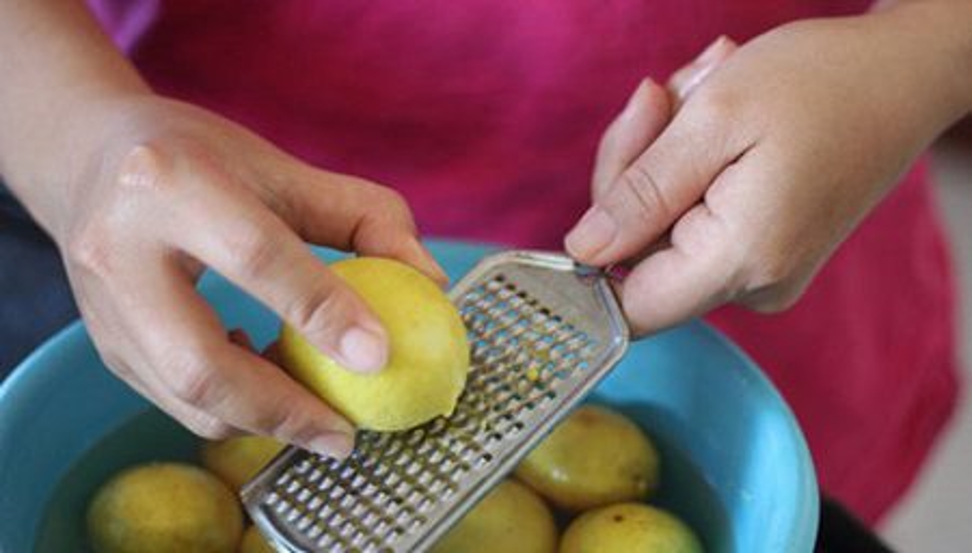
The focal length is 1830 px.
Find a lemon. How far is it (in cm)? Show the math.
Location: (409, 351)
Endpoints: (340, 411), (441, 290)
Apparent size = √((441 - 340)² + (411 - 290)²) = 158 px
True size ≈ 4.8 cm
Distance from the camera = focal length · true size / apparent size = 1830 · 4.8 / 158 = 55.6 cm
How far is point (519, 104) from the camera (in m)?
0.707
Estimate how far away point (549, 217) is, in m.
0.738
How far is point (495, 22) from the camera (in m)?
0.682
